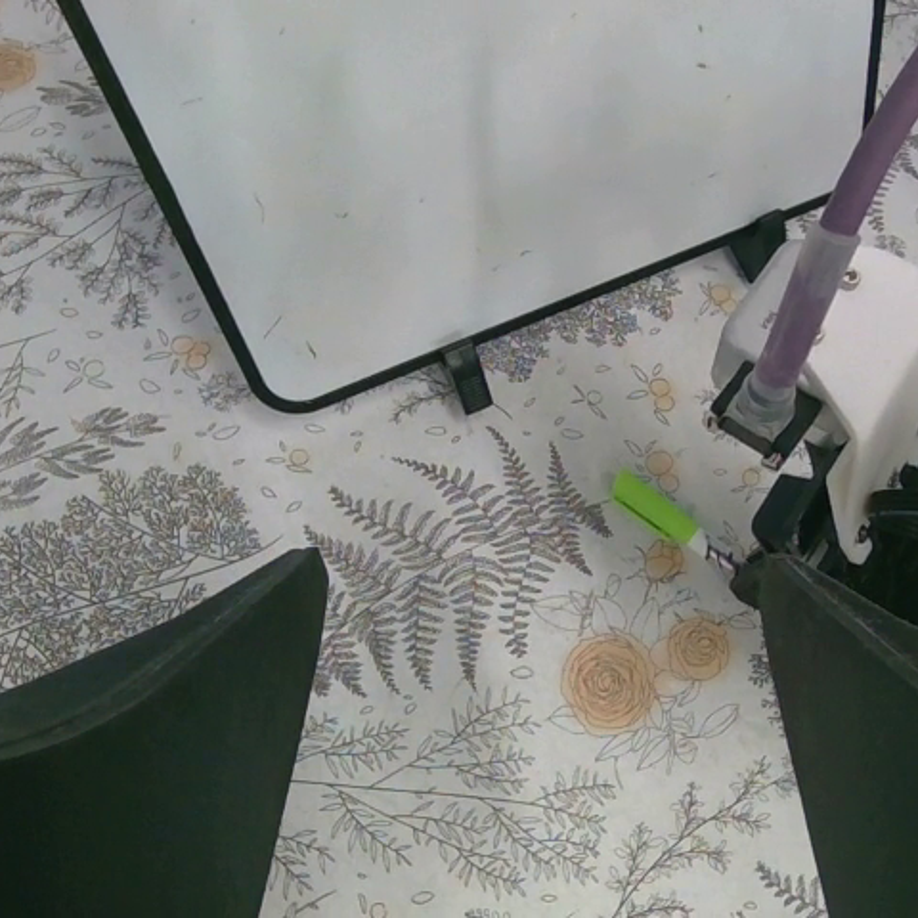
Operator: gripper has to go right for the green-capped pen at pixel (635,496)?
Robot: yes
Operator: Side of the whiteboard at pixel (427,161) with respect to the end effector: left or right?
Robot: left
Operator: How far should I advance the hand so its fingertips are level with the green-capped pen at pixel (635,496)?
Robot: 137 mm
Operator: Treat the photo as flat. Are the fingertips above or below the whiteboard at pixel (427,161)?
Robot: below
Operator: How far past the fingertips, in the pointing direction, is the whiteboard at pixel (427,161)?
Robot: 191 mm
